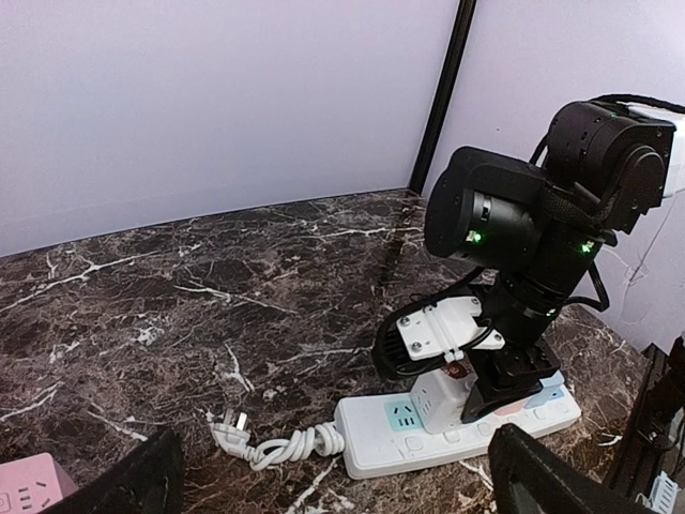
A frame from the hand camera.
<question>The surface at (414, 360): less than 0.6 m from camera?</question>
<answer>Yes</answer>
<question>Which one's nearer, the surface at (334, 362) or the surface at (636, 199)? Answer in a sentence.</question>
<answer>The surface at (636, 199) is nearer the lens.</answer>
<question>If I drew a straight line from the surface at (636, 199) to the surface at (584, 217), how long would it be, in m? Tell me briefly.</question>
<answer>roughly 0.036 m</answer>
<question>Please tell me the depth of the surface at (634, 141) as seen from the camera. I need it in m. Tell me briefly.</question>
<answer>About 0.155 m from the camera.</answer>
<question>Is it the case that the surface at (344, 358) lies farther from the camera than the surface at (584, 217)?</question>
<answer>Yes</answer>
